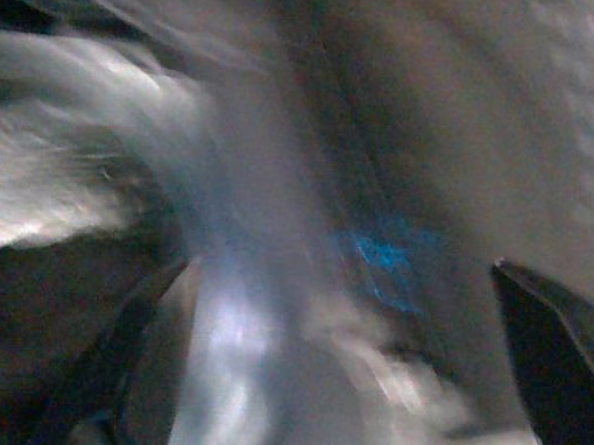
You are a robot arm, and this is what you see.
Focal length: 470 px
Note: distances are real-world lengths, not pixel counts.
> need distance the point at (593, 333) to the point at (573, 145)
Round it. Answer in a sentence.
The distance separating the point at (593, 333) and the point at (573, 145) is roughly 17 centimeters.
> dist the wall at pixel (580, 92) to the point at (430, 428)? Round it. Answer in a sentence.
The distance from the wall at pixel (580, 92) to the point at (430, 428) is 18 centimeters.
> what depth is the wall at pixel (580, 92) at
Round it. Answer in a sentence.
The z-distance from the camera to the wall at pixel (580, 92) is 22 centimeters.
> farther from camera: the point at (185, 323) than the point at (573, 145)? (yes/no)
No.
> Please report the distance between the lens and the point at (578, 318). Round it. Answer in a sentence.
From the viewpoint of this photo, the point at (578, 318) is 8 centimeters away.
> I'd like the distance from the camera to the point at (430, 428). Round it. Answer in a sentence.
The distance between the camera and the point at (430, 428) comes out to 25 centimeters.
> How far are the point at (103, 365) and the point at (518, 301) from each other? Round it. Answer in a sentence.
The distance separating the point at (103, 365) and the point at (518, 301) is roughly 8 centimeters.
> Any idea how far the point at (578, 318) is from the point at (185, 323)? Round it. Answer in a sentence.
As the crow flies, the point at (578, 318) to the point at (185, 323) is 7 centimeters.
